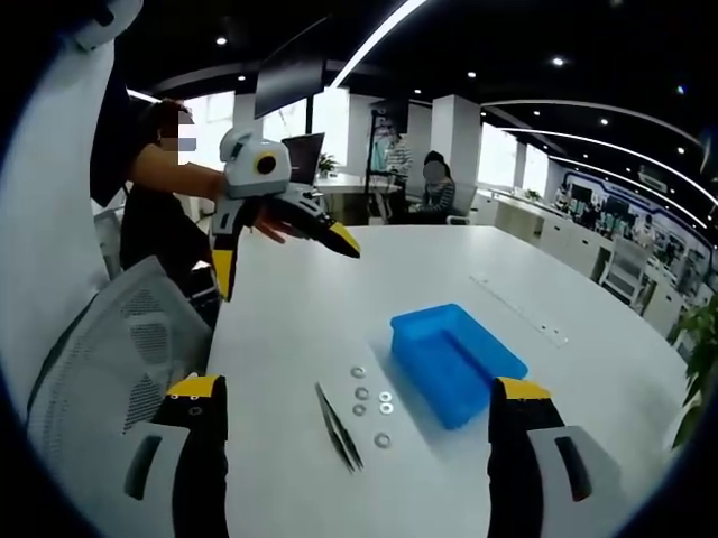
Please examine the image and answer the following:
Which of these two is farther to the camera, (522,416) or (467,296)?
(467,296)

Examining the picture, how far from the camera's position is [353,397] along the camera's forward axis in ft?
0.843

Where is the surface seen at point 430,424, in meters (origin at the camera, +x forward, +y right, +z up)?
(0.223, 0.079, -0.173)

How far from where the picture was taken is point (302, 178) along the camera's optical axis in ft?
2.995

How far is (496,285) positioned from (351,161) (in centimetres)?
431.9

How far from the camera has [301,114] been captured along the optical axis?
3565mm

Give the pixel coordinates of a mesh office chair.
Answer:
(107, 358)

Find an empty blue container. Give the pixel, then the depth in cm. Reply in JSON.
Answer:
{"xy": [454, 360], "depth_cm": 31.2}

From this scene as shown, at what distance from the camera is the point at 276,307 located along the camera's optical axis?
409 millimetres

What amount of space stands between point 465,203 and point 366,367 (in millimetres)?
2483

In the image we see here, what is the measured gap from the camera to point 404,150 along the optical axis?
2.483 m

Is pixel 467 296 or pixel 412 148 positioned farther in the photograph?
pixel 412 148

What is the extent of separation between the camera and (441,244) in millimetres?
770

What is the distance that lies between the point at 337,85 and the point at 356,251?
4.741m

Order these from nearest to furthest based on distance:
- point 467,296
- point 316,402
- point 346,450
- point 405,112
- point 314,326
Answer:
point 346,450, point 316,402, point 314,326, point 467,296, point 405,112

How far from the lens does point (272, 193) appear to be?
0.860 ft

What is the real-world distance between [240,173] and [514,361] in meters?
0.397

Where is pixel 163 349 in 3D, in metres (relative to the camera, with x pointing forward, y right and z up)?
(0.234, -0.278, -0.107)

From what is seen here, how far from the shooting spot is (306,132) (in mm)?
910
